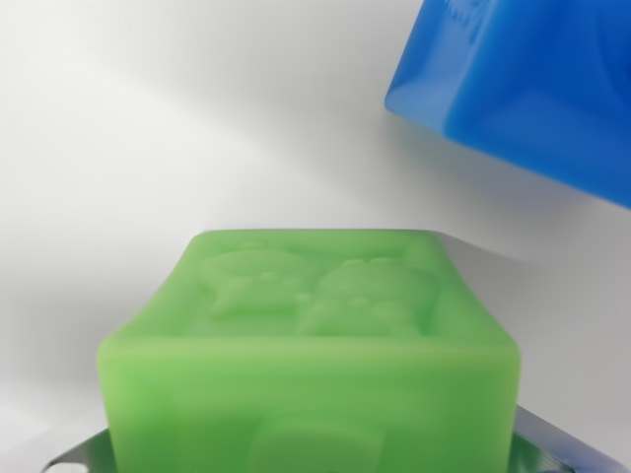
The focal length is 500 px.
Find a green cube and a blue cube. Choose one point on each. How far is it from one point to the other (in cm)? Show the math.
Green cube: pixel (290, 350), depth ≈ 6.6 cm
Blue cube: pixel (523, 81), depth ≈ 5.5 cm
Offset across the image ≈ 4.1 cm
Depth offset = 6.6 − 5.5 = 1.1 cm
Total distance = √(offset across the image² + depth offset²) = √(4.1² + 1.1²) = 4.2 cm
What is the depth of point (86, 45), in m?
0.10
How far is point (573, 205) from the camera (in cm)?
11.0
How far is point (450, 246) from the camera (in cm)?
11.3
